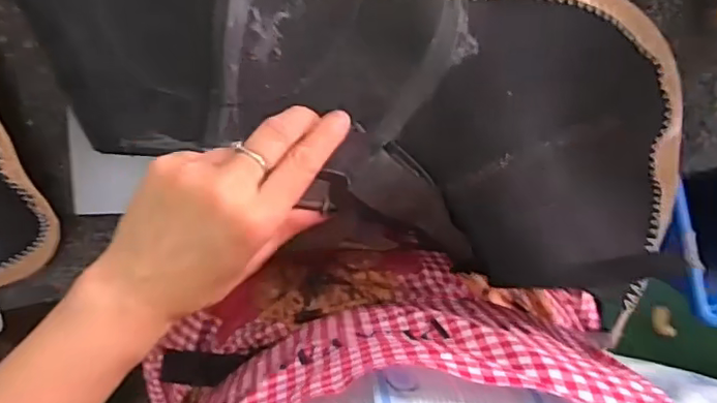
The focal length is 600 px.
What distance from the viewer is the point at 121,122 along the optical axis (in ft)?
1.106

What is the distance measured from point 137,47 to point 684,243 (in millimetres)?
646

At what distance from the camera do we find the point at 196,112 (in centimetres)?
33.2

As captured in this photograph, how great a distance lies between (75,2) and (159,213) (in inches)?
5.39

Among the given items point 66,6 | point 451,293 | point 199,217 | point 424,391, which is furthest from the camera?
point 451,293

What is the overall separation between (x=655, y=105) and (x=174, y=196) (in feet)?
0.947

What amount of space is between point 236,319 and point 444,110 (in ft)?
0.724

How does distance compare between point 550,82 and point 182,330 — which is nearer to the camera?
point 550,82

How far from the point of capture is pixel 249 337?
416 millimetres

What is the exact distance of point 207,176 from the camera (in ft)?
0.911

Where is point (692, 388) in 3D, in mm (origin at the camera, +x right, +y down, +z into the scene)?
(142, 80, 274)

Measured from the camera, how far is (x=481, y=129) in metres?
0.338

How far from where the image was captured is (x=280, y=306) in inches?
17.02

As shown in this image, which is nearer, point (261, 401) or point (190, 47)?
point (261, 401)

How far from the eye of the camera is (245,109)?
13.15 inches

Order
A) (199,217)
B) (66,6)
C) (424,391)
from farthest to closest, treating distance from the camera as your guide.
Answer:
(66,6) → (199,217) → (424,391)

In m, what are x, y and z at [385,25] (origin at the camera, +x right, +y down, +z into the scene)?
(0.014, -0.099, 0.333)

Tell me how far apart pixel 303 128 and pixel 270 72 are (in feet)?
0.168

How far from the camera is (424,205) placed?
1.169ft

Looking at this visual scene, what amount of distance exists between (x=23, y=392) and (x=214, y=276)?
10.7 centimetres

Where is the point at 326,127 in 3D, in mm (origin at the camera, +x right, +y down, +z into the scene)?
(-18, -39, 312)

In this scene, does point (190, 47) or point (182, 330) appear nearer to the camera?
point (190, 47)

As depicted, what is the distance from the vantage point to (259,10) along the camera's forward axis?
0.327 meters
